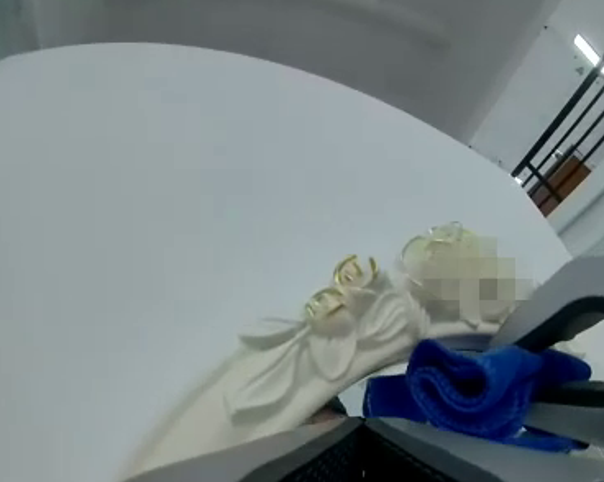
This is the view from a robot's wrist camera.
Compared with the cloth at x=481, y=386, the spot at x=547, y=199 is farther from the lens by 1.744 meters.
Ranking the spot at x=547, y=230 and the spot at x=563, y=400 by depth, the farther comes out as the spot at x=547, y=230.
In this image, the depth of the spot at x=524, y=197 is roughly 0.483 meters.
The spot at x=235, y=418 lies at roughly 0.087 meters from the camera.
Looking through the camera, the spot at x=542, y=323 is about 0.081 meters away.
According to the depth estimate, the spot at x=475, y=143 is 3.240 meters from the camera.
